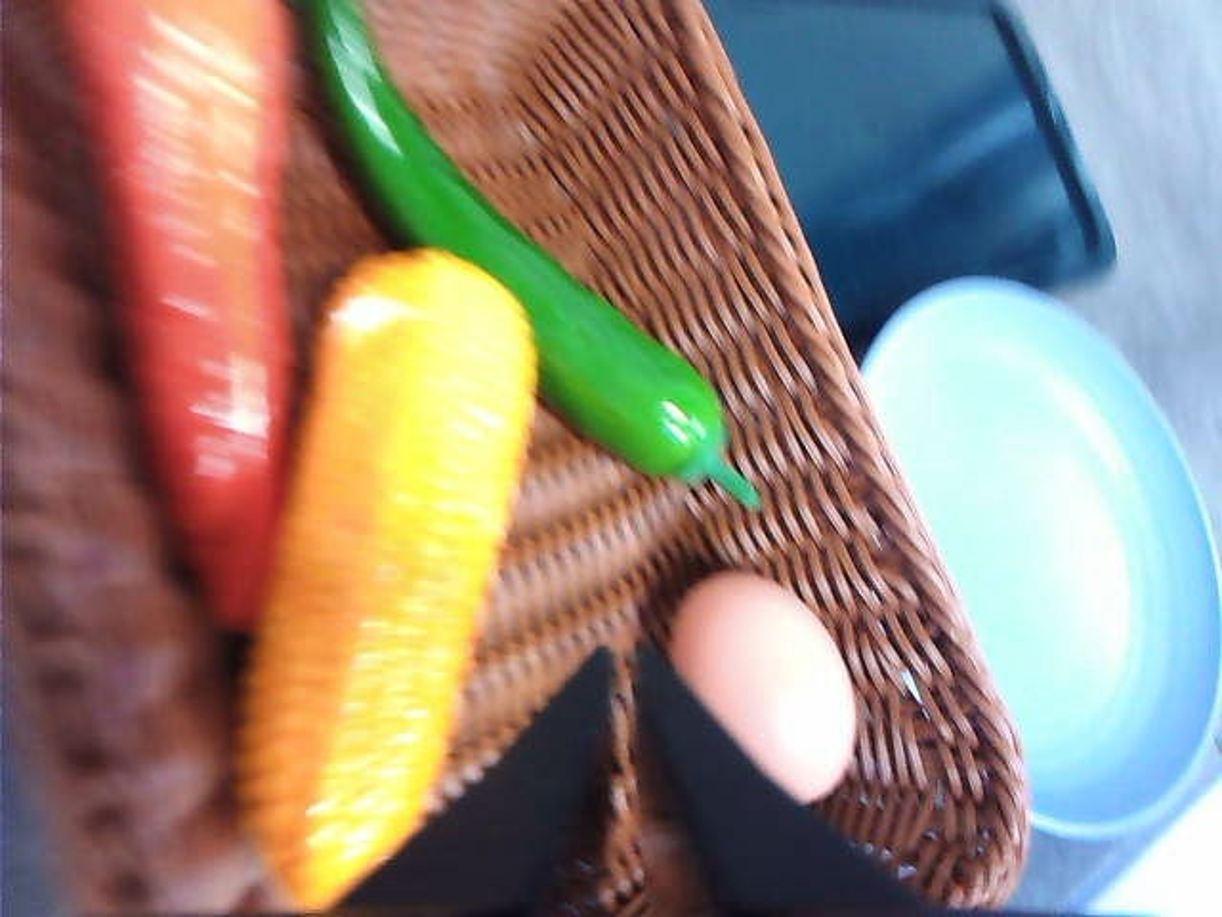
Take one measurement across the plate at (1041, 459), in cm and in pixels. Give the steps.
Real span ≈ 21.5 cm
Opposite edges: (971, 279), (1172, 803)
Span in pixels = √((1172 − 971)² + (803 − 279)²) = 561 px
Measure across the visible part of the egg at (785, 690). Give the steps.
Real span ≈ 5.7 cm
Opposite edges: (697, 587), (847, 762)
Span in pixels = √((847 − 697)² + (762 − 587)²) = 230 px
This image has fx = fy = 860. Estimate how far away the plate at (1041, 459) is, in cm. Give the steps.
Depth = focal length × real span / span in pixels = 860 × 21.5 / 561 = 33.0 cm
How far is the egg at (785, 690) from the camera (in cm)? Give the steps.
Depth = focal length × real span / span in pixels = 860 × 5.7 / 230 = 21.3 cm
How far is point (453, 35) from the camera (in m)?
0.252
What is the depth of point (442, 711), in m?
0.172
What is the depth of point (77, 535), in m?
0.146
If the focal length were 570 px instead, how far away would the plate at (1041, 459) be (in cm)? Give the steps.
Depth = focal length × real span / span in pixels = 570 × 21.5 / 561 = 21.8 cm
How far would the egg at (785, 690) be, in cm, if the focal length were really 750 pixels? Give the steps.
Depth = focal length × real span / span in pixels = 750 × 5.7 / 230 = 18.6 cm
